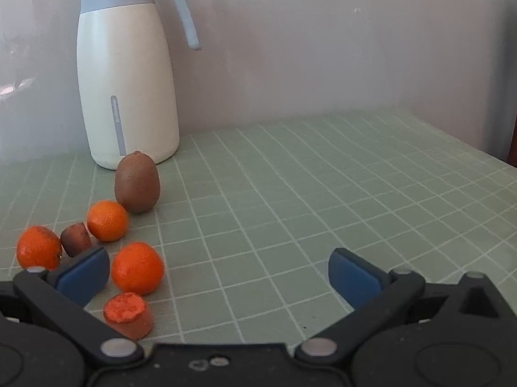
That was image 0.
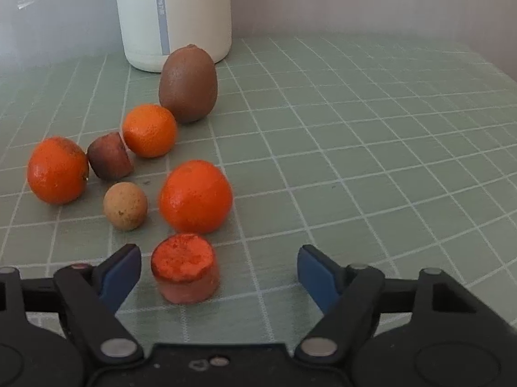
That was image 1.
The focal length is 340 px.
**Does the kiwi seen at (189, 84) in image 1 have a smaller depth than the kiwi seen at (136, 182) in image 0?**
Yes.

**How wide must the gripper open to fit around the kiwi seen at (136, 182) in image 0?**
4.6 cm.

